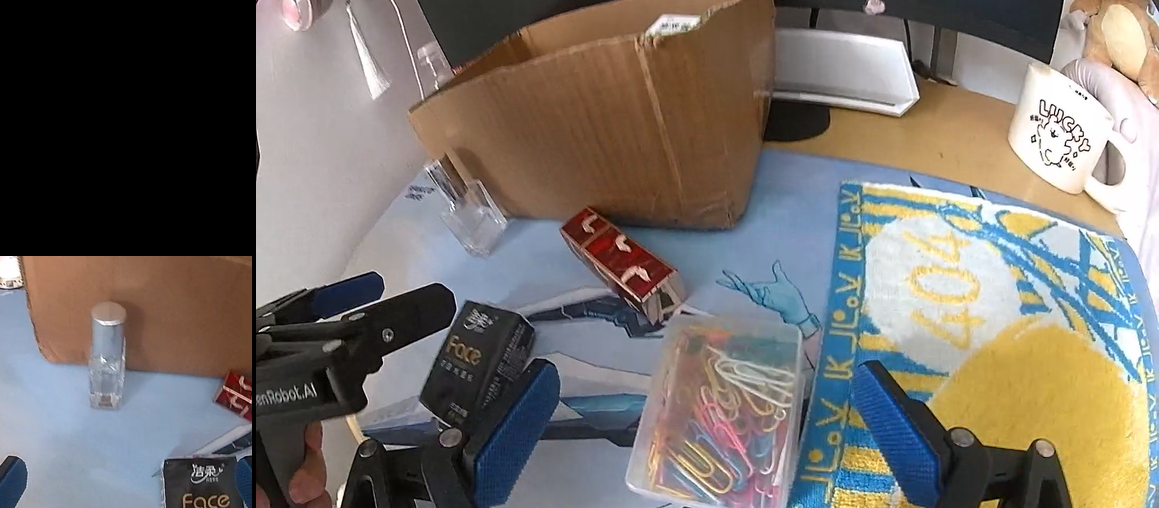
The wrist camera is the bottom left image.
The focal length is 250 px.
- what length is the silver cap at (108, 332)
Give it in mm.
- ~32 mm
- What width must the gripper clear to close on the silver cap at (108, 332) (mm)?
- ~16 mm
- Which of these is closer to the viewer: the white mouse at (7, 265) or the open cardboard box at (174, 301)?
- the open cardboard box
